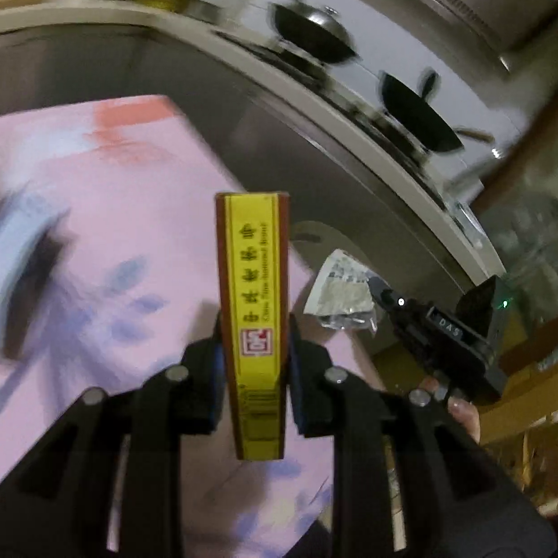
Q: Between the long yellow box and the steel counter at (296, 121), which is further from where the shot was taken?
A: steel counter
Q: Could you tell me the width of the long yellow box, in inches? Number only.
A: 0.8
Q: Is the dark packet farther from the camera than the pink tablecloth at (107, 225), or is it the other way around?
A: pink tablecloth
